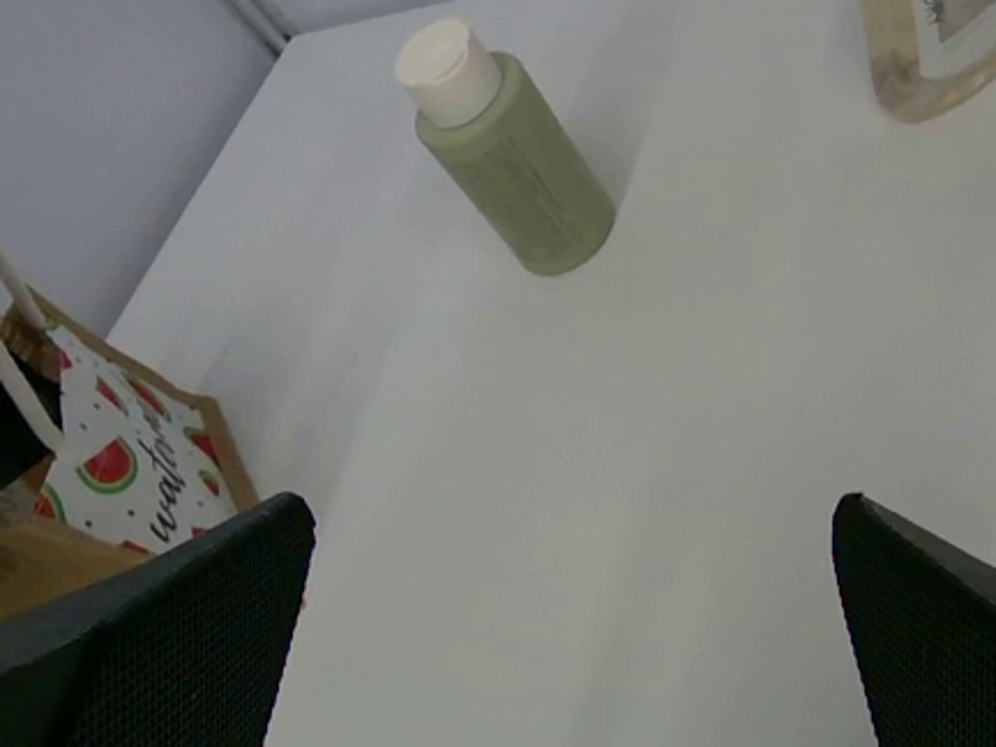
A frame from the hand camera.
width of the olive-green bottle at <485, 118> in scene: 6.4 cm
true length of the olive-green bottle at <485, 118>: 16.2 cm
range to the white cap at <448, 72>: 45.9 cm
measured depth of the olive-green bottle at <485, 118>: 47.6 cm
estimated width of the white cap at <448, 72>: 4.4 cm
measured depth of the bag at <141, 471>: 49.6 cm
